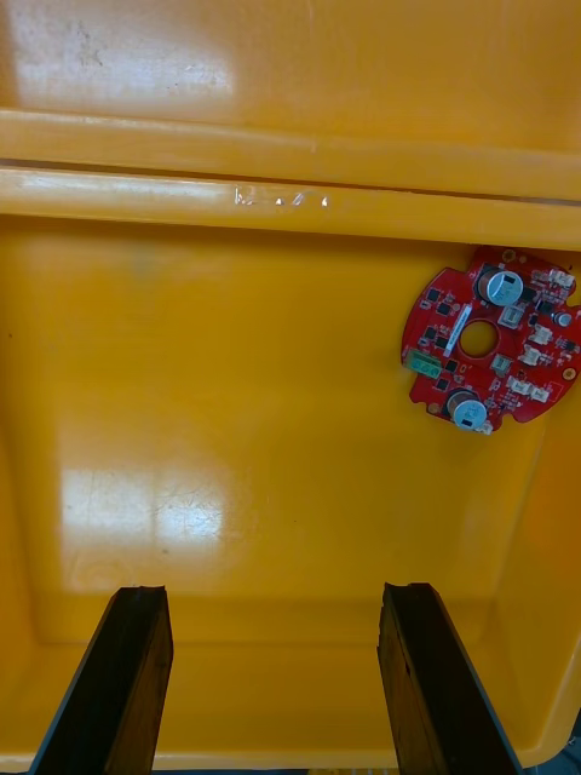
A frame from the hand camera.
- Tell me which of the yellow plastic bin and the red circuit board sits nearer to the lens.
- The yellow plastic bin
